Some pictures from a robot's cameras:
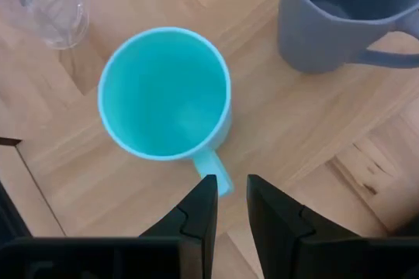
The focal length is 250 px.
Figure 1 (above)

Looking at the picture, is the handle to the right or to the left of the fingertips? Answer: right
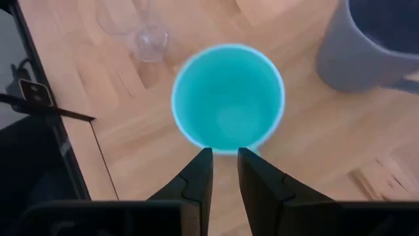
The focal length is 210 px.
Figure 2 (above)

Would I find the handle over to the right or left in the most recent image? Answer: right
